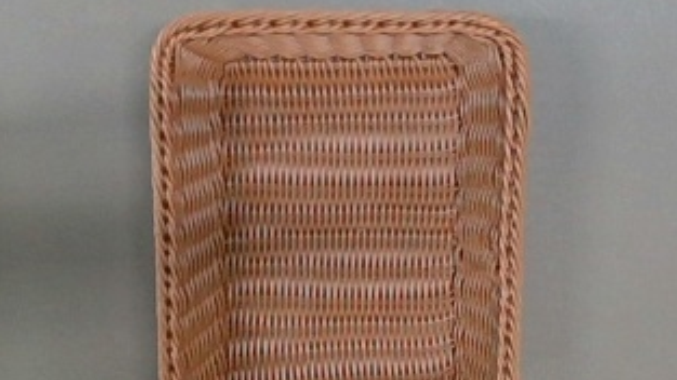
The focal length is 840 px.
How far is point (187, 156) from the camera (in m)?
0.57
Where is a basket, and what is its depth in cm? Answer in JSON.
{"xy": [338, 152], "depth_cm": 60.3}
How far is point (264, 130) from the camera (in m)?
0.60
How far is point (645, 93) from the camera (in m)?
0.60
